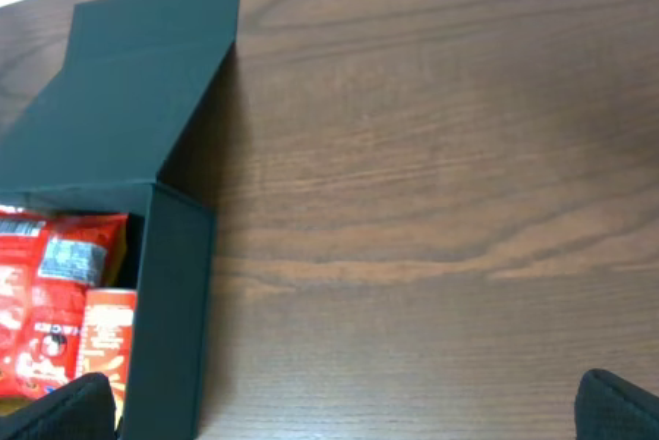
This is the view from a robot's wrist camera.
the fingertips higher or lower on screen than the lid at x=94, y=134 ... lower
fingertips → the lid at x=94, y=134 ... 37 cm
